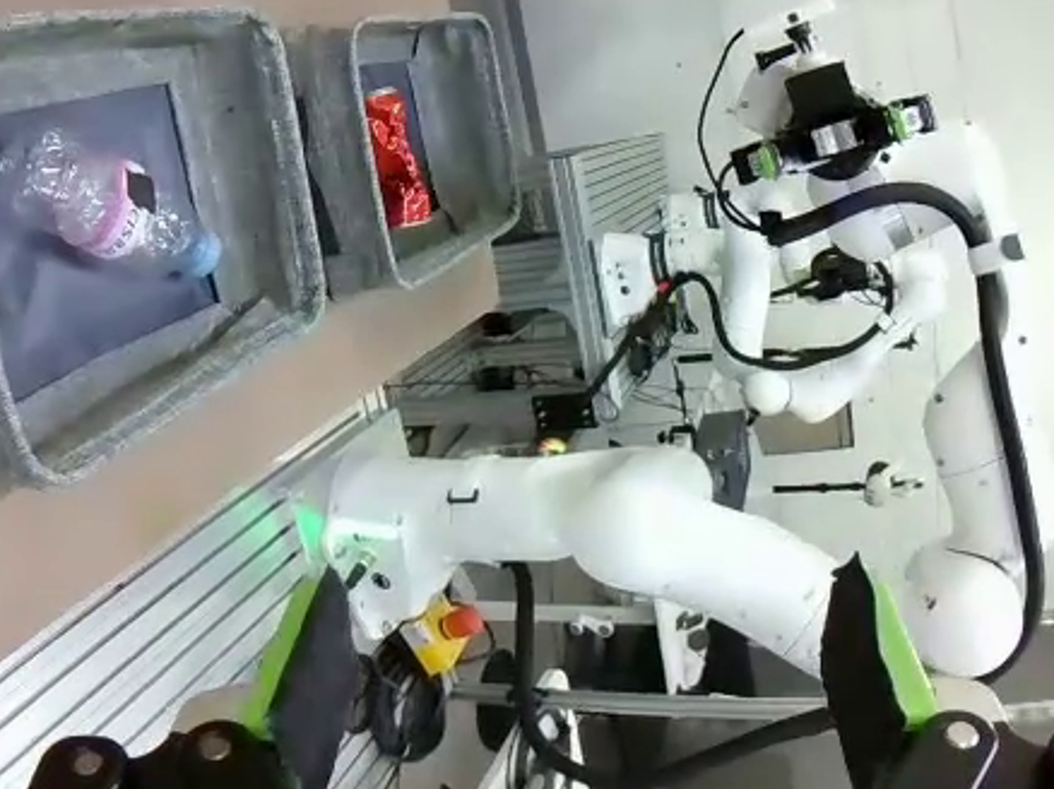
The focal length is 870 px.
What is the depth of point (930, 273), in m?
1.734
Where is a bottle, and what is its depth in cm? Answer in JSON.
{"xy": [75, 193], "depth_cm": 41.5}
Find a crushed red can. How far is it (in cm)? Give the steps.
Location: (412, 200)
Edge pixels: (383, 90), (412, 224)
Size in the image = sqrt((412 - 383)^2 + (224 - 90)^2) = 137 px
Real size: about 12.2 cm
Distance from the camera = focal length * real size / size in the image = 870 * 12.2 / 137 = 77.5 cm
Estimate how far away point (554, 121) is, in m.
3.621
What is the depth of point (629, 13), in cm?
337.9
